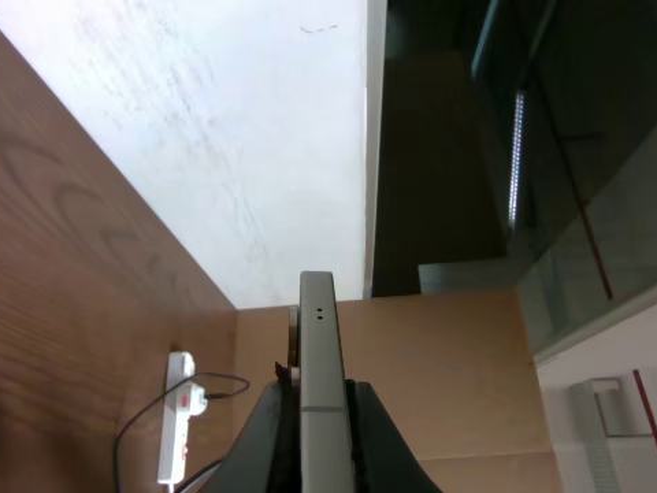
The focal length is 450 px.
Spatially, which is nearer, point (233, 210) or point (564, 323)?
point (233, 210)

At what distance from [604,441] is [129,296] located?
357.3 centimetres

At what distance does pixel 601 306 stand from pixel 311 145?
184.1 cm

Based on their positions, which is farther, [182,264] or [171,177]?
[182,264]

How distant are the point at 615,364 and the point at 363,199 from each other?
242.7cm

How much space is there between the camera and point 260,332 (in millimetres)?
1235

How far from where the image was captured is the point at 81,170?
551mm

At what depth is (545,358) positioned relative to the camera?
2.55 m

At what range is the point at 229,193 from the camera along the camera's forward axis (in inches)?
28.53

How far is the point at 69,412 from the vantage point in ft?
1.61

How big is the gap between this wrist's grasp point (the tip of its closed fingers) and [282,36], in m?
0.44

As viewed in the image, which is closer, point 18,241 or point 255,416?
point 255,416

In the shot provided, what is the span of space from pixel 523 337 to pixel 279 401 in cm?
116.5

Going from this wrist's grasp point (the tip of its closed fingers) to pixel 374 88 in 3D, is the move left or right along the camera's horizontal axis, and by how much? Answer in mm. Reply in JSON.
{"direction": "right", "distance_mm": 56}

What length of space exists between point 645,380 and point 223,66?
115.30 inches

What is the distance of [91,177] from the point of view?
57.1 centimetres

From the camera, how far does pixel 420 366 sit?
111.0cm

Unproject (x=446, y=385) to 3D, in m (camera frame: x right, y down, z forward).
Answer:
(0.290, 0.340, 1.083)

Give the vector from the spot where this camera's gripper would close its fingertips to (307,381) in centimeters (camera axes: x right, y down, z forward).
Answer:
(-0.4, -0.9, -1.5)

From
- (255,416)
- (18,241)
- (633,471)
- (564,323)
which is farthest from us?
(633,471)

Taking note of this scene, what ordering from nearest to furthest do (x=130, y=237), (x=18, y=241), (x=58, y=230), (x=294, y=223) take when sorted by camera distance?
(x=18, y=241) < (x=58, y=230) < (x=130, y=237) < (x=294, y=223)

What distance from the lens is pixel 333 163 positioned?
26.25 inches

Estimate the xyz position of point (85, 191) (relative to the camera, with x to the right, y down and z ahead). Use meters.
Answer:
(-0.303, -0.069, 0.555)

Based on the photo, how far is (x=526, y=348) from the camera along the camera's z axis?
1101 mm

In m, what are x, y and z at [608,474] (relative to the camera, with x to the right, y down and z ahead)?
(1.931, 1.574, 3.007)

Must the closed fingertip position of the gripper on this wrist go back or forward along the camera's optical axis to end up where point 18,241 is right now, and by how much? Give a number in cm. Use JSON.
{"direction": "forward", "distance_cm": 33.9}

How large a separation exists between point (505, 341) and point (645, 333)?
122.2 cm
